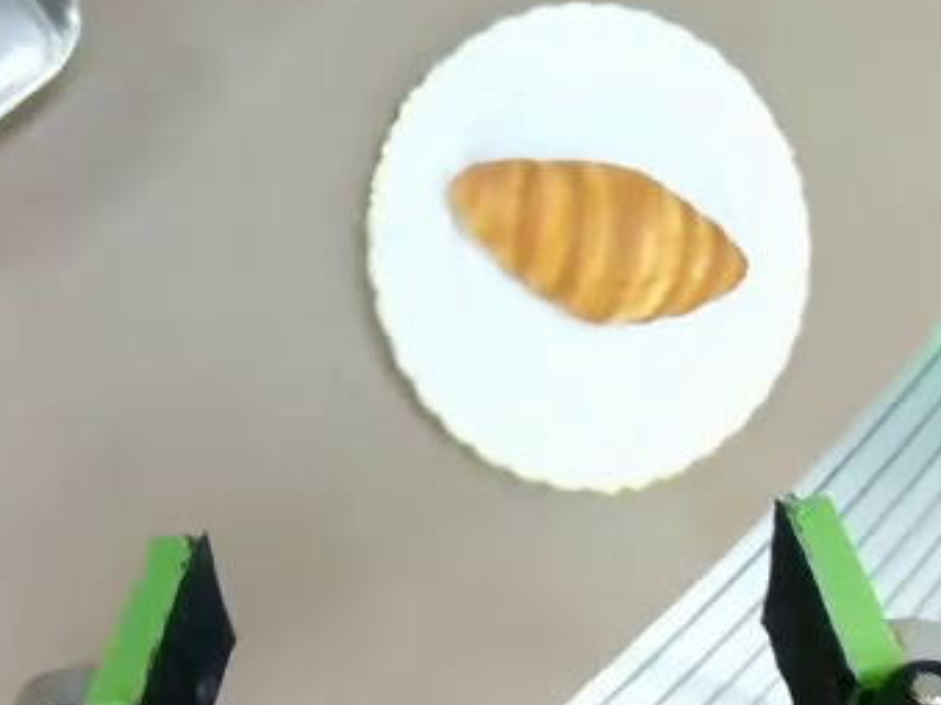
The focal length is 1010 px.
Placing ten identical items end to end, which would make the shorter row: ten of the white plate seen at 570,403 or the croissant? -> the croissant
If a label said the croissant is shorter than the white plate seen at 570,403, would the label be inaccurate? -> no
